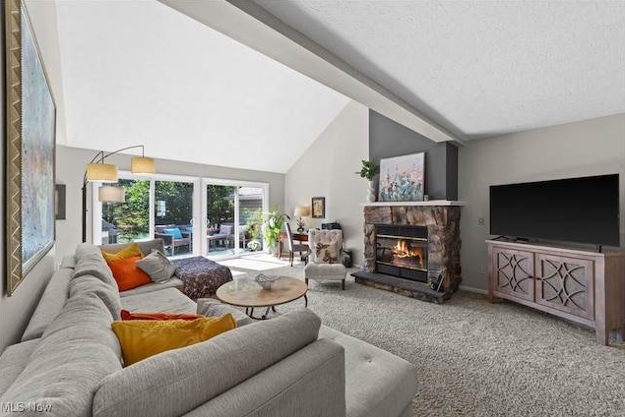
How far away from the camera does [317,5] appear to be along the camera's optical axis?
1.38 m

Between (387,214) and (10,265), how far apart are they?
4.15 meters

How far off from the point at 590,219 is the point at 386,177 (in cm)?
252

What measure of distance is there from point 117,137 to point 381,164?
4.54 metres

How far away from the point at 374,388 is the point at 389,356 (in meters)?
0.31

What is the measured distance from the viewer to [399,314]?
3187 mm

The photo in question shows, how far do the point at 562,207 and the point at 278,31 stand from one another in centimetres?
341

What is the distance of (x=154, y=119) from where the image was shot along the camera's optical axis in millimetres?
4385

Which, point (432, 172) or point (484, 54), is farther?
point (432, 172)

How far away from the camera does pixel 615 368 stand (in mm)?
2127

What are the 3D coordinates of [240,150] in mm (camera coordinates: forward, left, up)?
(5980, 1604, 1283)

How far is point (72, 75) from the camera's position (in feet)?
10.9

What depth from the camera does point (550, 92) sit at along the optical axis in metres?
2.42

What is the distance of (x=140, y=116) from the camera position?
425cm

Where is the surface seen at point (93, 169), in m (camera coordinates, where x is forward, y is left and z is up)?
(2.93, 2.41, 0.42)

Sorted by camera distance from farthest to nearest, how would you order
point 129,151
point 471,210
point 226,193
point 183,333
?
point 226,193 > point 129,151 > point 471,210 > point 183,333

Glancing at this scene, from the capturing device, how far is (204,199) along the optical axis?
6094mm

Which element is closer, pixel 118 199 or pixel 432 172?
pixel 118 199

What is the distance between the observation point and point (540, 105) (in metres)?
2.70

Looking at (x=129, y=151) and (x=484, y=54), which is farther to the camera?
(x=129, y=151)

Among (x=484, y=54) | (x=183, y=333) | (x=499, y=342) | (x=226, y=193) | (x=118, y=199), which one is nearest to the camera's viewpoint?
(x=183, y=333)

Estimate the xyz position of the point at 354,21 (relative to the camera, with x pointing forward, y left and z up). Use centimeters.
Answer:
(152, -24, 106)

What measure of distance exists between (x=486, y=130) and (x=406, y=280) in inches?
94.1
